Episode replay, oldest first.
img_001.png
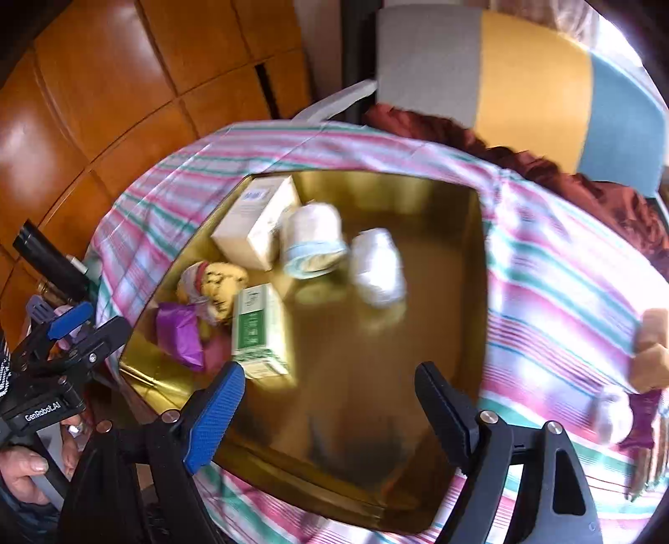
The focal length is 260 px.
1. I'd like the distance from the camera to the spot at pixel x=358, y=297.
22.3 cm
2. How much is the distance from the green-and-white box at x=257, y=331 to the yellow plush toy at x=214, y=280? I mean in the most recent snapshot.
6.1 cm
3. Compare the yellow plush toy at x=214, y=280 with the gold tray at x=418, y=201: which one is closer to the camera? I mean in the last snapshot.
the yellow plush toy
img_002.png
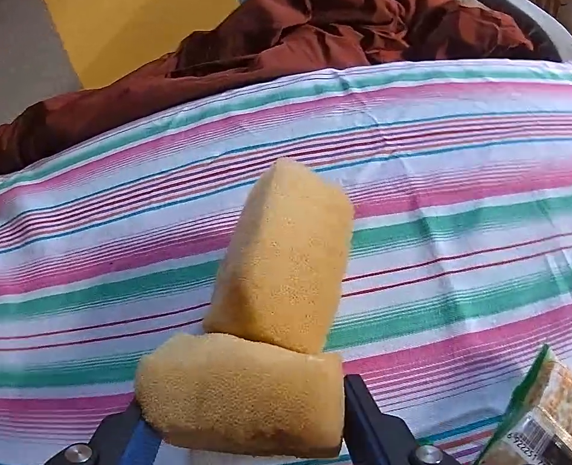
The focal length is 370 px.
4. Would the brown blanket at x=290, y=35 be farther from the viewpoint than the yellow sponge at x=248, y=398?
yes
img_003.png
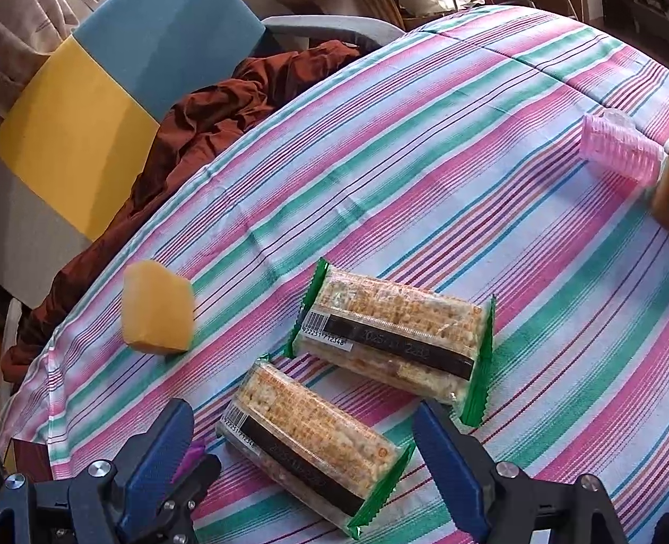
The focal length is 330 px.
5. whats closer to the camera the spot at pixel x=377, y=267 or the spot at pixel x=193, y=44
the spot at pixel x=377, y=267
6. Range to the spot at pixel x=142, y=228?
35.3 cm
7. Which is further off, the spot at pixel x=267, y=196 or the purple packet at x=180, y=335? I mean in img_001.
the spot at pixel x=267, y=196
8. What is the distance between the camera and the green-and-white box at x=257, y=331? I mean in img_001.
18.1 cm
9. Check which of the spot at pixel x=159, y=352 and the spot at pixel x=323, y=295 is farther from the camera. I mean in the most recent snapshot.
the spot at pixel x=159, y=352
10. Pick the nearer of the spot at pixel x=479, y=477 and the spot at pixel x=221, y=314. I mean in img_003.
the spot at pixel x=479, y=477
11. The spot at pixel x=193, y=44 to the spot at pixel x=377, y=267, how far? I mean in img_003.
78.2 cm
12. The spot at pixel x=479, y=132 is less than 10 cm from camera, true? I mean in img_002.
no
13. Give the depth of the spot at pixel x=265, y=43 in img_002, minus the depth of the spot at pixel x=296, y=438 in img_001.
18.4 cm
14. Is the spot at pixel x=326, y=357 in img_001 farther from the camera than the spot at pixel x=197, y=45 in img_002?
no
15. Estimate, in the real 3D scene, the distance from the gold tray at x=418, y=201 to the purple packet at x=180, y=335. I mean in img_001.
26.3 cm
